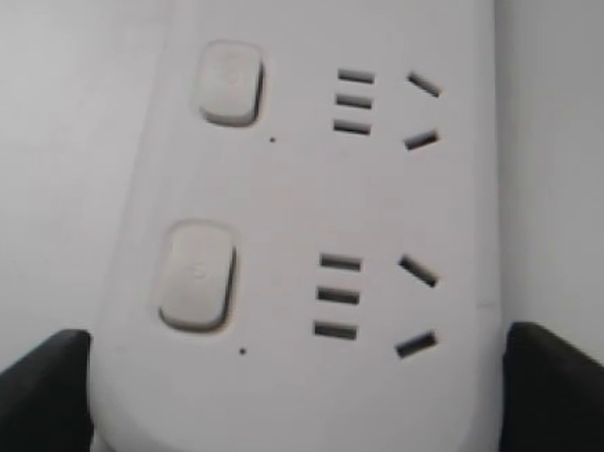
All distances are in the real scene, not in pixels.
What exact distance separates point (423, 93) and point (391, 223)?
3.2cm

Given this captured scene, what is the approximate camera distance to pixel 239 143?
12.8cm

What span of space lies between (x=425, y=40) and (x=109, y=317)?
8.7cm

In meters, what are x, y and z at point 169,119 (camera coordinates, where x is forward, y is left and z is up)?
(0.129, 0.025, 0.020)

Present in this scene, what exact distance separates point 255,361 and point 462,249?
4.3 centimetres

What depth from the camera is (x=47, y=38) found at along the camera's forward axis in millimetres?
171

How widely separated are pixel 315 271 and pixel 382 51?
5.3 cm

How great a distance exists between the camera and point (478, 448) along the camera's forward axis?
0.360ft

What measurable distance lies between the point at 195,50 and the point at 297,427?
0.252 feet

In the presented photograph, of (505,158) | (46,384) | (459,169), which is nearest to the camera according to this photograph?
(46,384)

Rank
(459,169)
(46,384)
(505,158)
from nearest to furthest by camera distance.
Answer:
1. (46,384)
2. (459,169)
3. (505,158)

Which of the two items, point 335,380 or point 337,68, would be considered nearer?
point 335,380

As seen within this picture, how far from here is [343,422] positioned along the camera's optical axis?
108 millimetres

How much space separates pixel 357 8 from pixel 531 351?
0.267 ft

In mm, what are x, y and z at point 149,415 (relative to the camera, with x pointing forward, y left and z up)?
(105, 23, -29)

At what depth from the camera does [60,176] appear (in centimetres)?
15.6

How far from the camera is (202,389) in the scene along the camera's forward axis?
108 millimetres

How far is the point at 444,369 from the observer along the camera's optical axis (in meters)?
0.114

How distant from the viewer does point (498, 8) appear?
19.2cm

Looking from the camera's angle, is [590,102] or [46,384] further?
[590,102]

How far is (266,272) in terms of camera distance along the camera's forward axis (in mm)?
117

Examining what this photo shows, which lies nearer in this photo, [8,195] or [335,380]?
[335,380]

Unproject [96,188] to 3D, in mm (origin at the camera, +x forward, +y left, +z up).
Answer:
(155, 47, 9)
